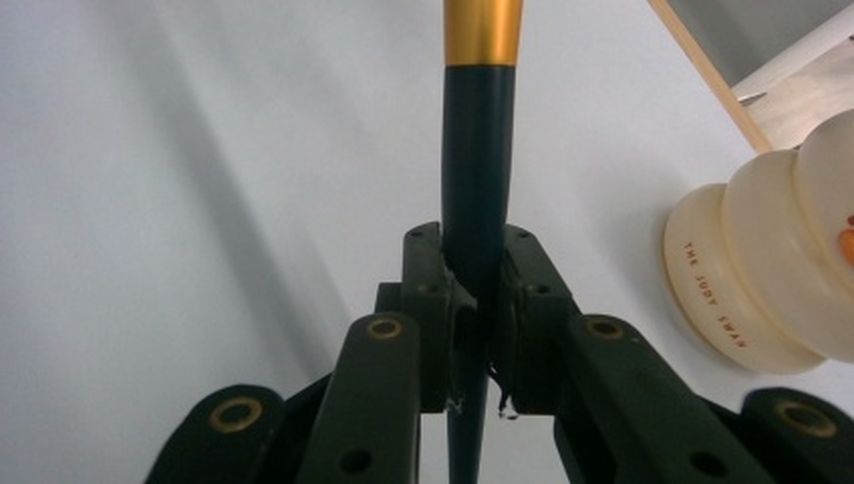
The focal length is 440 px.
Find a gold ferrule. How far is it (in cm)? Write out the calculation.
Pixel: (482, 31)
Endpoints: (446, 33), (518, 33)
Size in pixels = 518 - 446 = 72 px
Physical size ≈ 1.2 cm
Depth = focal length · physical size / size in pixels = 440 · 1.2 / 72 = 7.3 cm
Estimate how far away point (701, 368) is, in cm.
21.2
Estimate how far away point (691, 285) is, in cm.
20.8
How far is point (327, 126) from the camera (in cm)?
17.6
